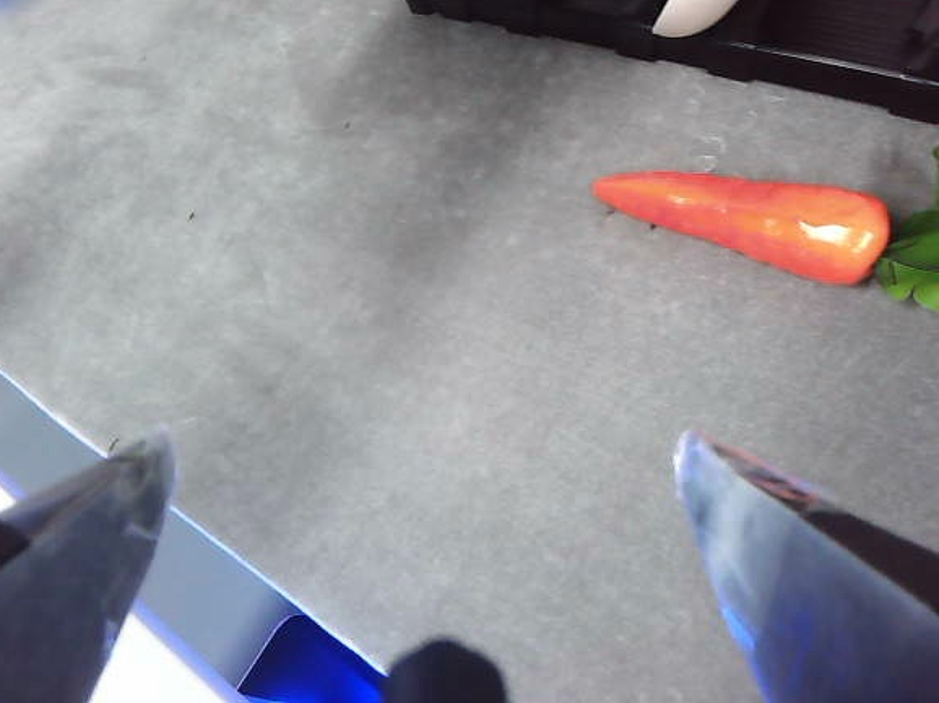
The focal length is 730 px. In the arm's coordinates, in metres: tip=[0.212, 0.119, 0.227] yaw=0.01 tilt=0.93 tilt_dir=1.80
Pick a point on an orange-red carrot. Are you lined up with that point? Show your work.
Orange-red carrot: pixel (826, 232)
Spot straight below the gripper: (563, 622)
Gap right in the picture ≈ 0.129 m
Gap up in the picture ≈ 0.147 m
Picture right, in the arm's axes = (cos(yaw), sin(yaw)) = (cos(0.01), sin(0.01)) = (1.000, 0.010)
Picture up, in the arm's axes = (-sin(yaw), cos(yaw)) = (-0.010, 1.000)
Move = gap right × picture right + gap up × picture up = 0.129 × (1.000, 0.010) + 0.147 × (-0.010, 1.000) = (0.128, 0.148) m
New position = tip + move = (0.212, 0.119) + (0.128, 0.148) = (0.340, 0.267) m
Distance to move = √(0.128² + 0.148²) = 0.196 m
Lined up (within 0.02 m)? 0.196 ≥ 0.02, so no
